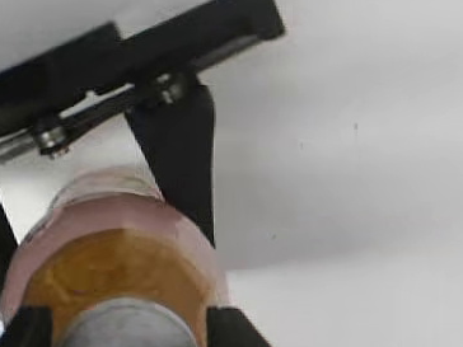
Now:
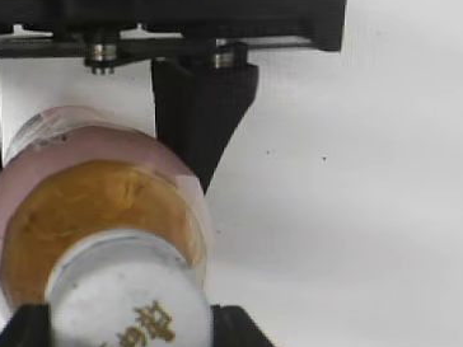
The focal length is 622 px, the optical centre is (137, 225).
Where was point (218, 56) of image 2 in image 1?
[166, 92]
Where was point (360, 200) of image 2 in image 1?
[416, 155]
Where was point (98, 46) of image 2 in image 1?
[45, 134]
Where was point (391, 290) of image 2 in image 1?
out of view
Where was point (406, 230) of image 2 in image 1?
out of view
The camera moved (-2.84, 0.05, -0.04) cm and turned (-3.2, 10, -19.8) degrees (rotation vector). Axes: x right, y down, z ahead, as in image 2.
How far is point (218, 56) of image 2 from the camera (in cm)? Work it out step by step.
Same point in image 1: (166, 92)
Lens distortion: small
With the camera's turn undone = (166, 92) rotated by (3.2, -10, 19.8) degrees = (109, 55)
Shift in x = 109 - 218 = -109 px
Pixels from centre = 109 - 137 = -28 px
Depth = (focal length × move right - pixels from centre × move ahead) / shift = (622 × (-2.84) - (-28) × (-0.04)) / (-109) = (-1766.48 - 1.12) / (-109) = -1767.6 / (-109) = 16.2 cm
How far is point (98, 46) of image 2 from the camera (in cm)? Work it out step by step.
Same point in image 1: (45, 134)
Lens distortion: small
With the camera's turn undone = (45, 134) rotated by (3.2, -10, 19.8) degrees = (-25, 48)
Shift in x = -25 - 98 = -123 px
Pixels from centre = -25 - 137 = -162 px
Depth = (focal length × move right - pixels from centre × move ahead) / shift = (622 × (-2.84) - (-162) × (-0.04)) / (-123) = (-1766.48 - 6.48) / (-123) = -1772.96 / (-123) = 14.4 cm
